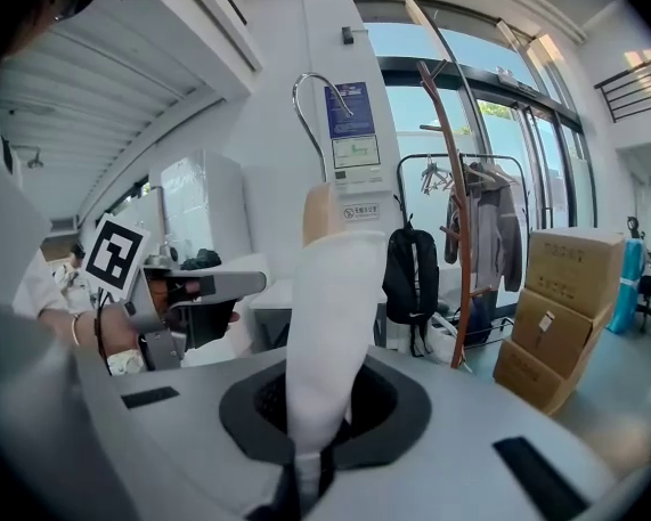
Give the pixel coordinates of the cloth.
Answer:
(326, 298)

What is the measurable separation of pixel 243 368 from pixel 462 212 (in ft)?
2.20

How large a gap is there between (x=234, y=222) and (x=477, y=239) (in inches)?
65.62

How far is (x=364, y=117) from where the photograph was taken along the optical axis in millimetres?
932

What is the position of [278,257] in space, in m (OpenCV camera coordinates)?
(-0.337, -0.023, 1.219)

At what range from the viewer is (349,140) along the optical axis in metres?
0.98

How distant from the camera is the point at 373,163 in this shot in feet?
3.25

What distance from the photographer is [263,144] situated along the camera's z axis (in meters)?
1.08

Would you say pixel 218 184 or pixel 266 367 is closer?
pixel 266 367

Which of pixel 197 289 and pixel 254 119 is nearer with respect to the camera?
pixel 197 289

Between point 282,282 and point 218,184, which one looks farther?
point 282,282

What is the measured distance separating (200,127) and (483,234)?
247.0 centimetres

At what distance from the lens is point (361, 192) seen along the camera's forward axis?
1042mm

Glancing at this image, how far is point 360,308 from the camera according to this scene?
0.07 metres

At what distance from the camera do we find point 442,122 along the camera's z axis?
411 mm

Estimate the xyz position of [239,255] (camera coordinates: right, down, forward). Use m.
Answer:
(-0.565, -0.027, 1.077)

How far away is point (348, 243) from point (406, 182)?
1.35 meters

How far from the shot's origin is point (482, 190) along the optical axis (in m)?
0.82
